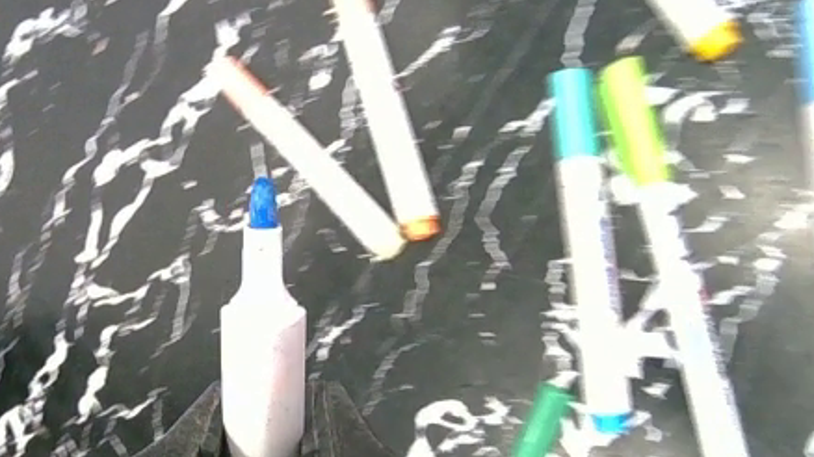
Q1. How far away from the viewer does the green cap at <634, 127> sit?
(A) 6.1 inches
(B) 9.2 inches
(C) 4.0 inches
A1. B

Q2. Find the distance between the yellow cap at <725, 36> and the camera.
(A) 4.4 inches
(B) 8.6 inches
(C) 17.0 inches
A2. B

Q3. How long does the green cap at <634, 127> measure from end to end?
(A) 1.6 inches
(B) 3.1 inches
A3. A

